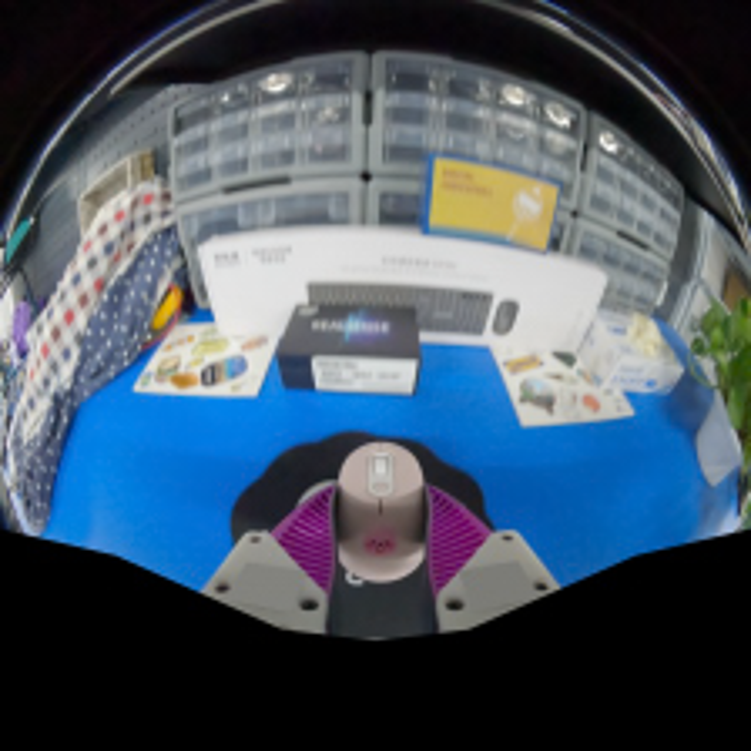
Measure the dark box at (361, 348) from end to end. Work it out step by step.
Physical size ≈ 14.1 cm
Endpoints: (280, 345), (417, 351)
Size in the image = sqrt((417 - 280)^2 + (351 - 345)^2) = 137 px
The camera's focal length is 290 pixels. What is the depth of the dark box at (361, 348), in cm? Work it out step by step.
Depth = focal length * physical size / size in the image = 290 * 14.1 / 137 = 29.8 cm
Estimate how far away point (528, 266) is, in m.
0.295
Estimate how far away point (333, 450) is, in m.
0.263
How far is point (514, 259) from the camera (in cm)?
29.3
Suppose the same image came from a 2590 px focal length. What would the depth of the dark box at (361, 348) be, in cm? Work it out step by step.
Depth = focal length * physical size / size in the image = 2590 * 14.1 / 137 = 266.6 cm
